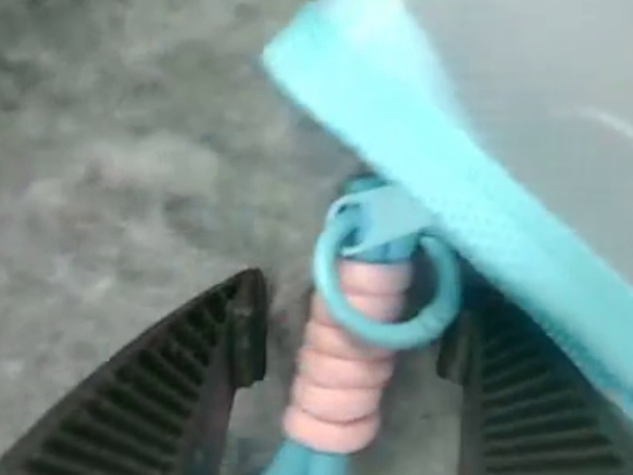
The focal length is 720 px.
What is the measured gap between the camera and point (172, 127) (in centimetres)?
12.4

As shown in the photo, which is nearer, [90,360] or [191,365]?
[191,365]

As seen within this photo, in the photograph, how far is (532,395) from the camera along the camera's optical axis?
0.101 m

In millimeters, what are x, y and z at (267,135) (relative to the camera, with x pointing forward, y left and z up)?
(125, 9, 18)

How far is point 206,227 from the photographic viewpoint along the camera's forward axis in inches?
5.06

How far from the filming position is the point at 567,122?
0.417ft

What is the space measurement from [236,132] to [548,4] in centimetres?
5.8

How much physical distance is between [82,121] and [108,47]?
0.013m

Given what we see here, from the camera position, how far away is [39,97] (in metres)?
0.122

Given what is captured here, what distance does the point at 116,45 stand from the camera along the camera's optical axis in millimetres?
120

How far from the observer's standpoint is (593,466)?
0.089 m

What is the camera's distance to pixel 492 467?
8.9cm

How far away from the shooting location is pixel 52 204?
12.7 cm

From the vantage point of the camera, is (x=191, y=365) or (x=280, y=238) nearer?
(x=191, y=365)

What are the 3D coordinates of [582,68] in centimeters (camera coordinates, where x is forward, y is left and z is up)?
(12.5, -4.7, 3.0)

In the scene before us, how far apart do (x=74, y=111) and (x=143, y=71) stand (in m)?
0.014

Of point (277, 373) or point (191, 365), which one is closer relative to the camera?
point (191, 365)

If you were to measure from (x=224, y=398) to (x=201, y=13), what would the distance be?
0.062 m

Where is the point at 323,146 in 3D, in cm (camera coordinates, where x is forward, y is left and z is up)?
(12.6, -0.1, 1.6)

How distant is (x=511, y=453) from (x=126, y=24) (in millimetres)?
88
